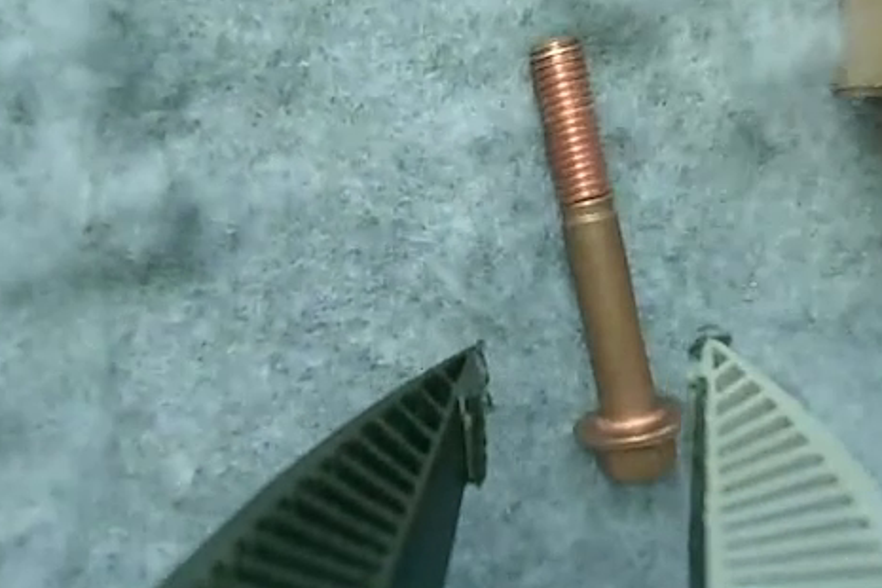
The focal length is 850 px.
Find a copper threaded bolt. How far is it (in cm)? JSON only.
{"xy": [594, 239], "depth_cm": 14.4}
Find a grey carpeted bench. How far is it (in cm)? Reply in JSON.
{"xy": [194, 78], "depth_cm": 13.6}
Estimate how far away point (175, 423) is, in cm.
14.3
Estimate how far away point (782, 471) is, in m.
0.099
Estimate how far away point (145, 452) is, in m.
0.142
